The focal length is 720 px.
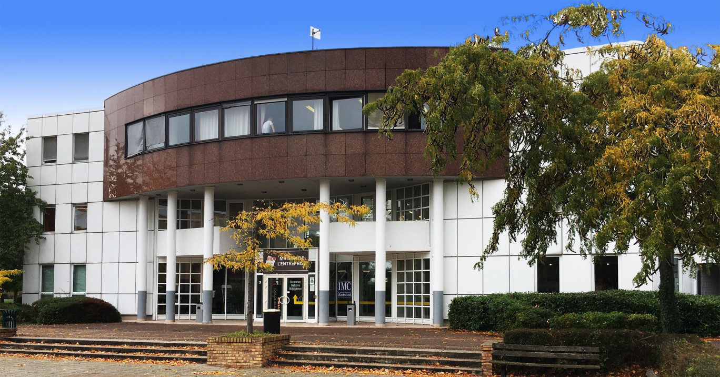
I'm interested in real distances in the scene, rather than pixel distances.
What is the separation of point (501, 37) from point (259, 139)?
1453 centimetres

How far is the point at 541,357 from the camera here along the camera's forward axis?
1360cm

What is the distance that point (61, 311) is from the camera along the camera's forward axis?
29125 millimetres

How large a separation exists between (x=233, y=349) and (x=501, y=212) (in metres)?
7.00

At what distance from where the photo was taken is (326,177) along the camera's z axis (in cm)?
2634

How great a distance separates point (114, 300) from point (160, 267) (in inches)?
115

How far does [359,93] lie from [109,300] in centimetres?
1584

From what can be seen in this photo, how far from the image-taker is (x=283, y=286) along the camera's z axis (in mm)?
29094

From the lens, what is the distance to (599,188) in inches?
508

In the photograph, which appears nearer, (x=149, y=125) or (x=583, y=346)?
(x=583, y=346)

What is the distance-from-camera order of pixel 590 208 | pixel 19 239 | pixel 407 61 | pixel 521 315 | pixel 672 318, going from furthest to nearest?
1. pixel 19 239
2. pixel 407 61
3. pixel 521 315
4. pixel 672 318
5. pixel 590 208

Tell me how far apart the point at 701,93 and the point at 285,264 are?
19.1 meters

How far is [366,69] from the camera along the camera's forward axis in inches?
1037

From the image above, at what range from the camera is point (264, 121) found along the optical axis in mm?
27328

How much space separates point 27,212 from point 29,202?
1.62 feet

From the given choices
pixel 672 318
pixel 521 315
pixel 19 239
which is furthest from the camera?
pixel 19 239

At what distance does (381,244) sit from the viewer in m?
26.6

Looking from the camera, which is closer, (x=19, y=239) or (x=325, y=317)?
(x=325, y=317)

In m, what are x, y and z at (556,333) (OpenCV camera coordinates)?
(3.80, 2.81, 13.91)

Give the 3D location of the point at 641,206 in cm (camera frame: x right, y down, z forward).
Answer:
(468, 29, 1193)

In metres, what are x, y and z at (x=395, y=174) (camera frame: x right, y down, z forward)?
(1.28, -0.52, 25.89)

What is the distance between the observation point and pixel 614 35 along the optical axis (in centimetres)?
1460
